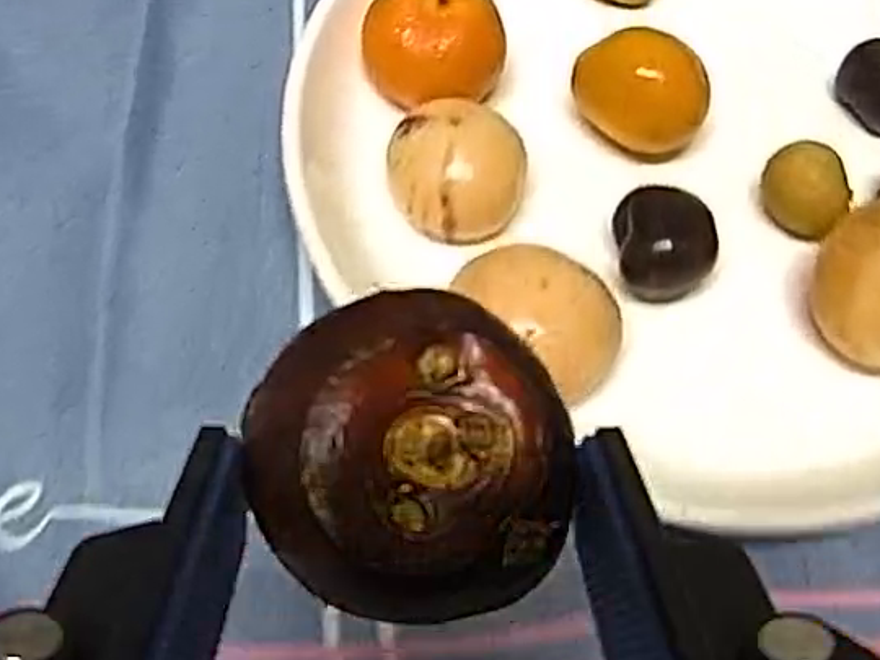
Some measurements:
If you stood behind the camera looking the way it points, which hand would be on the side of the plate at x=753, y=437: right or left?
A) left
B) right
B
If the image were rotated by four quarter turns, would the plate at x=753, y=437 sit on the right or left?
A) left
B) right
B
